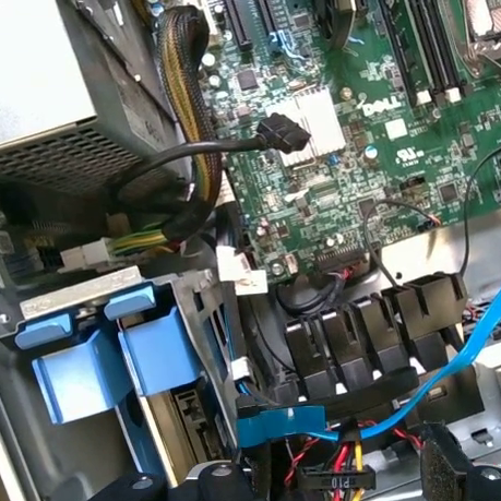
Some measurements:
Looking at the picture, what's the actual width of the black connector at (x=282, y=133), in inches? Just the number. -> 1.0
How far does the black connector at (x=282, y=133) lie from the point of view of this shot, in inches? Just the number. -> 8.7
